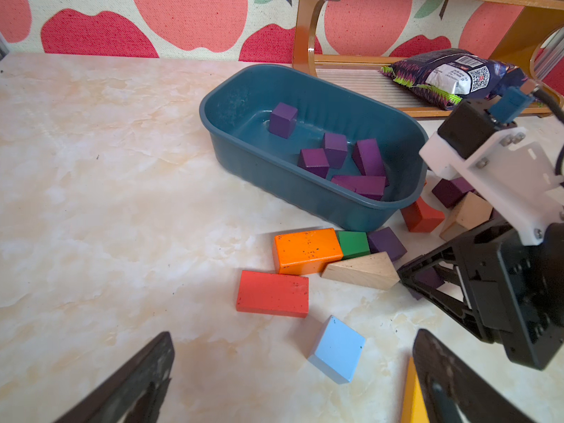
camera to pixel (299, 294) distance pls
It's roughly 202 millimetres from the lens.
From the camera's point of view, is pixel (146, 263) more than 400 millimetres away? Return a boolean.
False
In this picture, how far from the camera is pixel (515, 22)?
It's roughly 453 millimetres from the lens.
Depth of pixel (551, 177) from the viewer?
About 126 millimetres.
